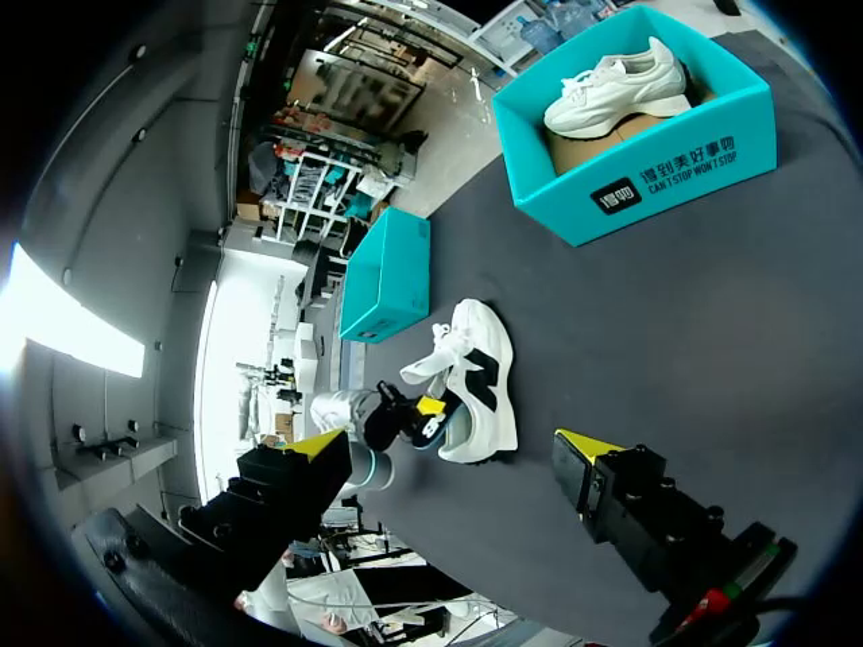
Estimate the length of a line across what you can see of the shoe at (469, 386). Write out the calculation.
Physical size ≈ 23.5 cm
Edge pixels: (440, 326), (500, 451)
Size in pixels = √((500 − 440)² + (451 − 326)²) = 139 px
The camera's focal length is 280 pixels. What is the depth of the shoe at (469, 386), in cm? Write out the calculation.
Distance from the camera = focal length × physical size / size in pixels = 280 × 23.5 / 139 = 47.3 cm
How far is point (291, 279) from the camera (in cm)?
423.3
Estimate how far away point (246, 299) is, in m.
3.808
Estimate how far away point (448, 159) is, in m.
2.437
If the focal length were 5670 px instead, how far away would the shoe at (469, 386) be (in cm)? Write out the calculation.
Distance from the camera = focal length × physical size / size in pixels = 5670 × 23.5 / 139 = 958.6 cm
